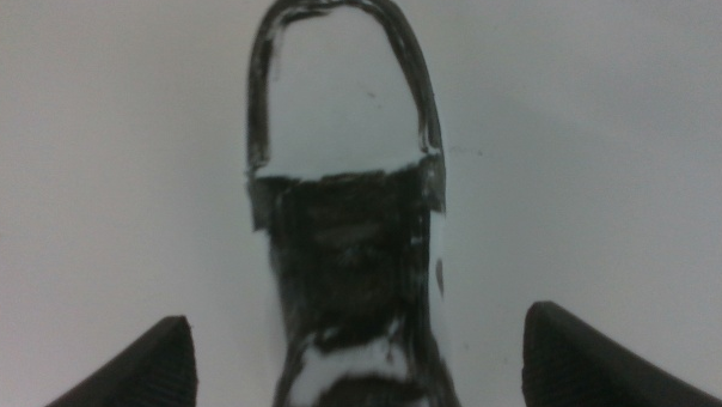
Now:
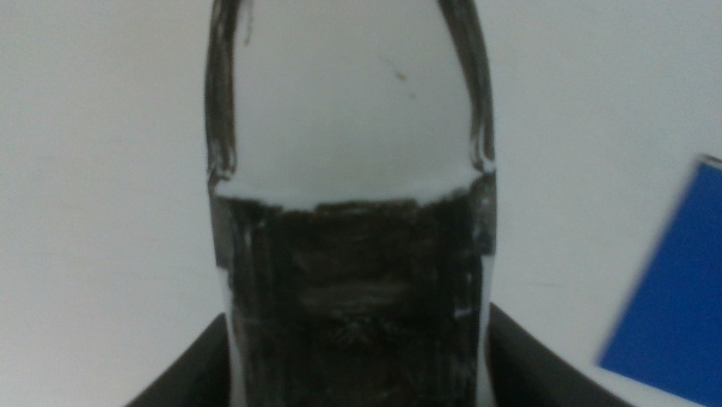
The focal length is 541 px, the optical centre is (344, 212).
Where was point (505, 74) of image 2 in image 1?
out of view
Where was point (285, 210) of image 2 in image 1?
moved
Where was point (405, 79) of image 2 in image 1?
moved
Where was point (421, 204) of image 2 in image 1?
moved
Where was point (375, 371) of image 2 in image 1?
moved
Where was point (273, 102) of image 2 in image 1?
moved
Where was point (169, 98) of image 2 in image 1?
out of view
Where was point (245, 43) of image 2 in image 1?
moved
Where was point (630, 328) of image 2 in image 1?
out of view
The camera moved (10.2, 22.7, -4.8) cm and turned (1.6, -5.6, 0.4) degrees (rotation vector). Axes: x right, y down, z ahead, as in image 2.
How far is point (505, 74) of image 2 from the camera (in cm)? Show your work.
In image 1: out of view, so can't triangulate
Estimated depth ≈ 23.7 cm
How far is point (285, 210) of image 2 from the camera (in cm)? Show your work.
In image 1: it moved, so can't triangulate
Estimated depth ≈ 8.2 cm
